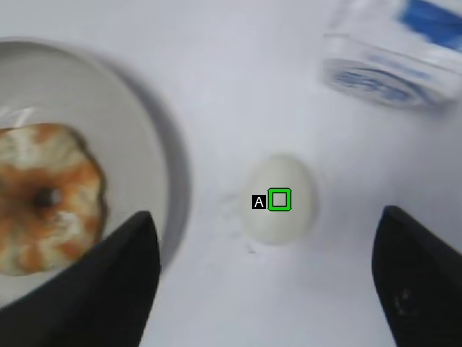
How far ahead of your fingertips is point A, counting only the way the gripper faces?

roughly 16.5 cm

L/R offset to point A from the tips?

right by 1.2 cm

